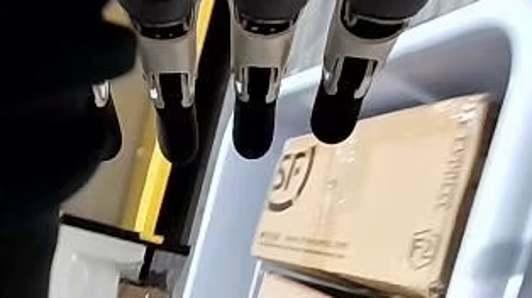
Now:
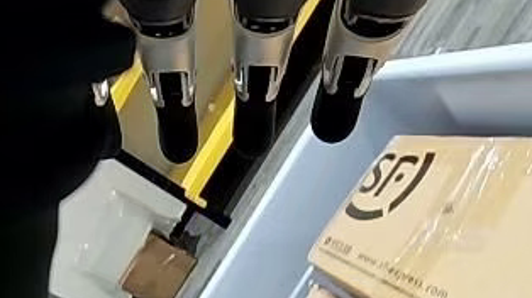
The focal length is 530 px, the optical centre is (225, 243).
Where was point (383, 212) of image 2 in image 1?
[293, 200]
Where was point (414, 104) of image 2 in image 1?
[290, 114]
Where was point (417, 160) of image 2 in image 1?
[305, 154]
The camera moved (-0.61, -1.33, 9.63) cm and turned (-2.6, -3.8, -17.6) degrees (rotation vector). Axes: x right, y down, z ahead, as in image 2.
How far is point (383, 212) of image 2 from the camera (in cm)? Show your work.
Same point in image 1: (293, 200)
Lens distortion: small
With the camera's turn undone = (293, 200) rotated by (2.6, 3.8, 17.6) degrees = (343, 204)
Disparity in x = 343 - 383 = -40 px
Pixels from centre = 343 - 225 = 118 px
Depth = (focal length · move right - pixels from centre · move ahead) / disparity = (530 · (-0.61) - 118 · 9.63) / (-40) = (-323.3 - 1136.34) / (-40) = -1459.64 / (-40) = 36.5 cm
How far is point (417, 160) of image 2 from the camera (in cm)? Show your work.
Same point in image 1: (305, 154)
Lens distortion: small
With the camera's turn undone = (305, 154) rotated by (2.6, 3.8, 17.6) degrees = (369, 163)
Disparity in x = 369 - 417 = -48 px
Pixels from centre = 369 - 225 = 144 px
Depth = (focal length · move right - pixels from centre · move ahead) / disparity = (530 · (-0.61) - 144 · 9.63) / (-48) = (-323.3 - 1386.72) / (-48) = -1710.02 / (-48) = 35.6 cm
